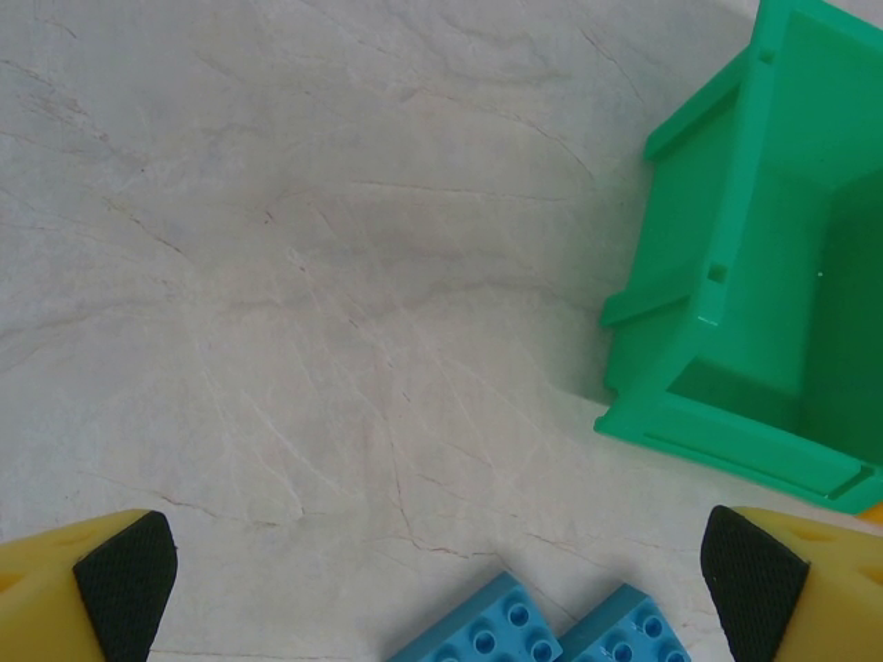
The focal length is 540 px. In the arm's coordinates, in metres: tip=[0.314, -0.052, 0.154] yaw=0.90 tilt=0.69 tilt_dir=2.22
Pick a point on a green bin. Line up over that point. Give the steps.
Green bin: at (718, 276)
Going straight down, the gripper lands at: (367, 486)
Error right in the picture ≈ 0.110 m
Error up in the picture ≈ 0.072 m
Picture right, in the arm's axes = (cos(yaw), sin(yaw)) = (cos(0.90), sin(0.90)) = (0.622, 0.783)
Picture up, in the arm's axes = (-sin(yaw), cos(yaw)) = (-0.783, 0.622)
Move = error right · picture right + error up · picture up = 0.110 · (0.622, 0.783) + 0.072 · (-0.783, 0.622) = (0.012, 0.131) m
Goal = tip + move = (0.314, -0.052) + (0.012, 0.131) = (0.326, 0.079) m
Distance to move = √(0.012² + 0.131²) = 0.132 m
Lined up already (within 0.02 m)? 0.132 ≥ 0.02, so no
